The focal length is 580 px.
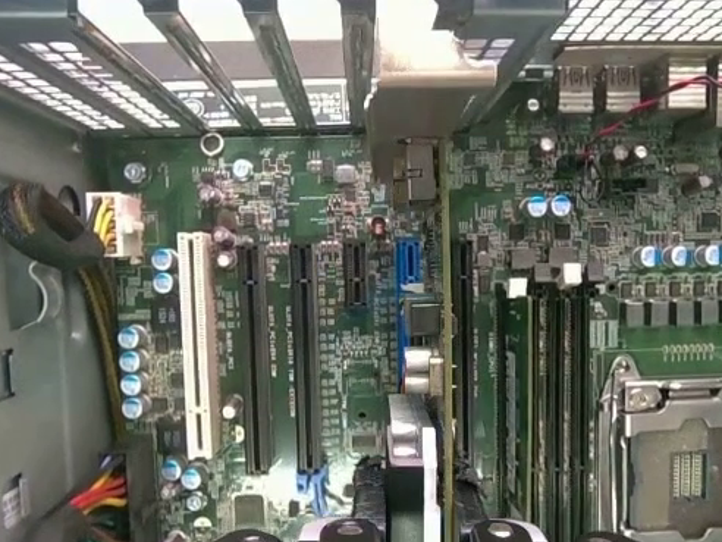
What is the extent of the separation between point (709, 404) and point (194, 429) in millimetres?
205

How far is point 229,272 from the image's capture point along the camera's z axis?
23.0 centimetres

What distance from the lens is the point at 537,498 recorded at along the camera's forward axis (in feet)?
0.748

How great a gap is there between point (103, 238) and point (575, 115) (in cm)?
17.7

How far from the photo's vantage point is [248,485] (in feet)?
0.755

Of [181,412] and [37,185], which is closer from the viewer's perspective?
[37,185]

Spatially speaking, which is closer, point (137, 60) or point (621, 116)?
point (137, 60)

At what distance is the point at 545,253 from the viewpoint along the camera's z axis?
0.230 meters

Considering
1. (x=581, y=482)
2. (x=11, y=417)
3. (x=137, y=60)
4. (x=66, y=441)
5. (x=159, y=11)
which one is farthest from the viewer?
(x=581, y=482)

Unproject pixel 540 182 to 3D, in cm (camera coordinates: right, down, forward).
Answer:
(7.2, -3.5, 23.0)

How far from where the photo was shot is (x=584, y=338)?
0.226 metres

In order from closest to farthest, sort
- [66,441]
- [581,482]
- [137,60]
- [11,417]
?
[137,60], [11,417], [66,441], [581,482]

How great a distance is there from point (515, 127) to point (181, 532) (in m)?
0.211

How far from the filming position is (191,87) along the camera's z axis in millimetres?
176

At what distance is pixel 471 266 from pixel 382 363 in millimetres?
52

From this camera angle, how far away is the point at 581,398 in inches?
8.95

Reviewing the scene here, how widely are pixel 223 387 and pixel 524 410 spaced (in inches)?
4.74

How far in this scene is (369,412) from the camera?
0.756ft

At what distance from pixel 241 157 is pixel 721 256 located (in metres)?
0.196

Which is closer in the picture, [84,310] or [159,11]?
[159,11]

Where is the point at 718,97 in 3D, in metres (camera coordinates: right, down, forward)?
(0.126, -0.061, 0.200)

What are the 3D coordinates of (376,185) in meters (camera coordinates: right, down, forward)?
(0.006, -0.033, 0.230)

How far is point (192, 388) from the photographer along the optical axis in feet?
0.719
